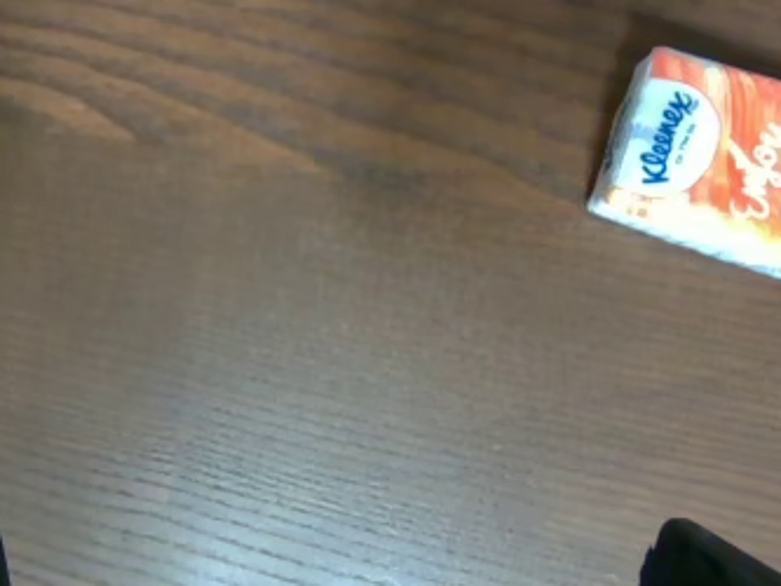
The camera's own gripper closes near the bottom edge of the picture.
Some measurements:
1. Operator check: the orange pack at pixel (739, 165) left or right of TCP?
Confirmed: right.
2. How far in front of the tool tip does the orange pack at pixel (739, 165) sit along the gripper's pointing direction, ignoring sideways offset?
Estimated 6.0 inches.
